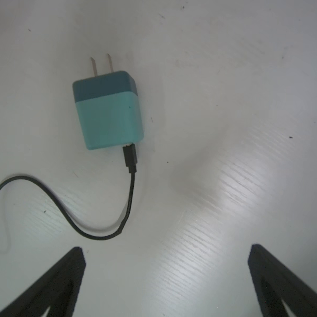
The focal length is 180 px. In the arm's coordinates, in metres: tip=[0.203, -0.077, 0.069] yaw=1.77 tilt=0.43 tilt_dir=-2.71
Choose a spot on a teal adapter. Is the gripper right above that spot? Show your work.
Teal adapter: at (109, 112)
Where the gripper would land: (173, 213)
Gap right in the picture ≈ -0.045 m
Gap up in the picture ≈ 0.077 m
Picture right, in the arm's axes = (cos(yaw), sin(yaw)) = (cos(1.77), sin(1.77)) = (-0.198, 0.980)
Picture up, in the arm's axes = (-sin(yaw), cos(yaw)) = (-0.980, -0.198)
Move = gap right × picture right + gap up × picture up = -0.045 × (-0.198, 0.980) + 0.077 × (-0.980, -0.198) = (-0.067, -0.059) m
Goal = tip + move = (0.203, -0.077) + (-0.067, -0.059) = (0.136, -0.136) m
Length of the move = √((-0.067)² + (-0.059)²) = 0.089 m
Lined up (within 0.02 m)? 0.089 ≥ 0.02, so no
